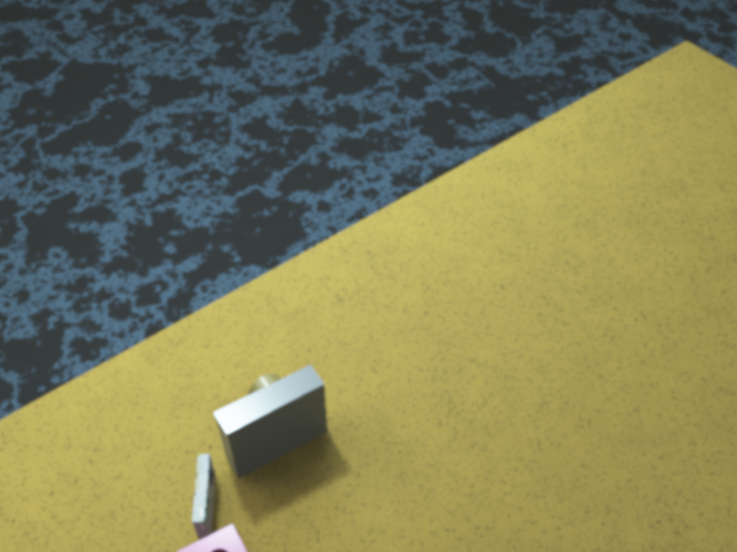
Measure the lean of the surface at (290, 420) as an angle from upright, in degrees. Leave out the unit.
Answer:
0
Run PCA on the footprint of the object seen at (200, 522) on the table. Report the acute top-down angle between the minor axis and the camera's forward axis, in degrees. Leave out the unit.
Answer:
87
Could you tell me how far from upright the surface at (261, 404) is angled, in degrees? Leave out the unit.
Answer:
89
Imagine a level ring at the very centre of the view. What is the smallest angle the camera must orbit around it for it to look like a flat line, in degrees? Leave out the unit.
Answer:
48
